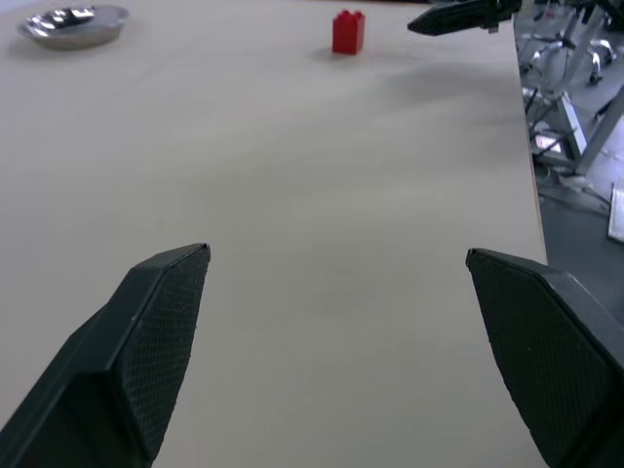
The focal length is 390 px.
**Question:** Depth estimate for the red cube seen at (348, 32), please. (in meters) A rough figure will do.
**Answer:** 0.47 m

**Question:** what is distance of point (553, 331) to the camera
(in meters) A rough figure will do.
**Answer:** 0.07 m

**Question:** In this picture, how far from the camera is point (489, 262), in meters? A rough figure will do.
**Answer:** 0.09 m

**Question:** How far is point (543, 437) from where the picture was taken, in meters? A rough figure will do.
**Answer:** 0.07 m

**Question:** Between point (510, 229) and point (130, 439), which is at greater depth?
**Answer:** point (510, 229)

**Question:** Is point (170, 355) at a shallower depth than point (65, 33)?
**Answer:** yes

